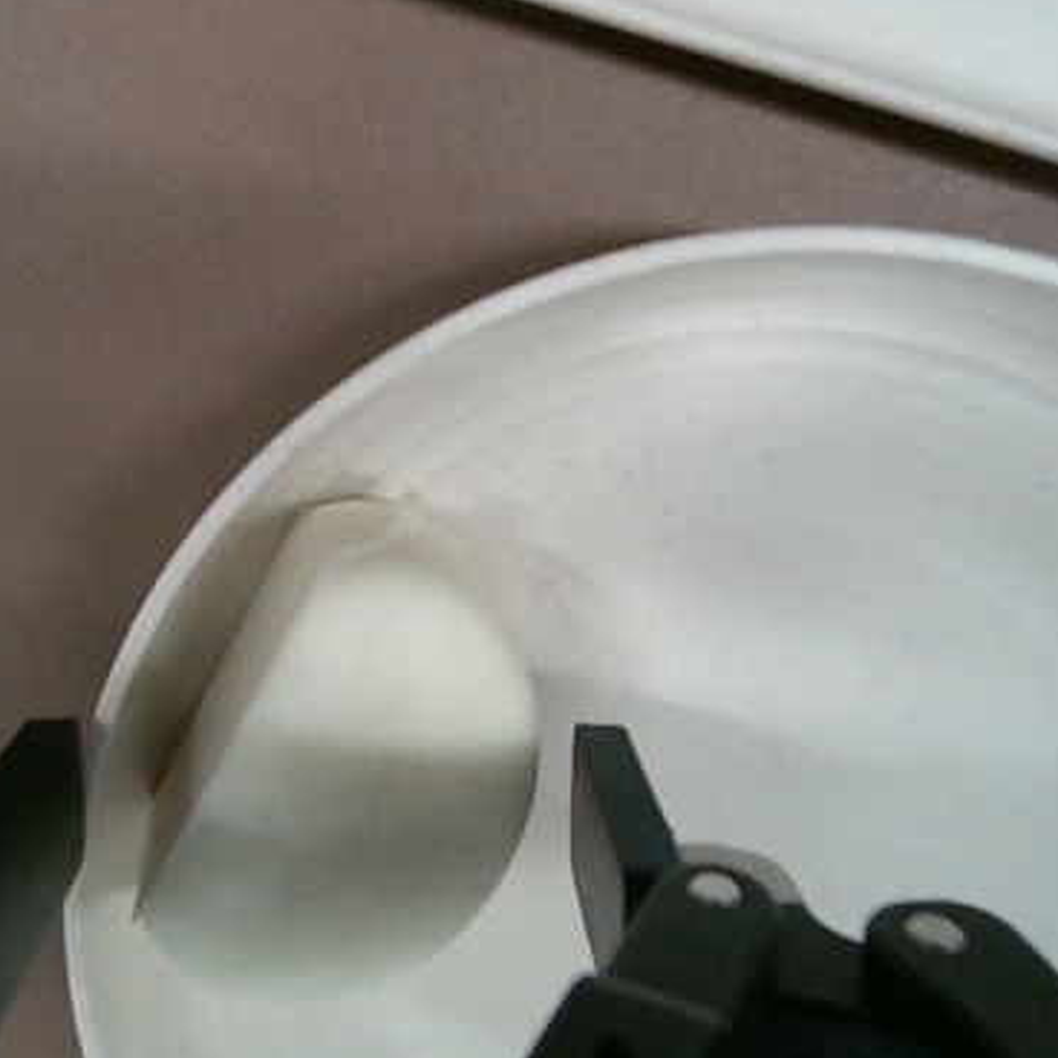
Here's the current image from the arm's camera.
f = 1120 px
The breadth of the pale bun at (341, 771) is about 4.6 cm.
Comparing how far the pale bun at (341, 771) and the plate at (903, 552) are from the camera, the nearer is the pale bun.
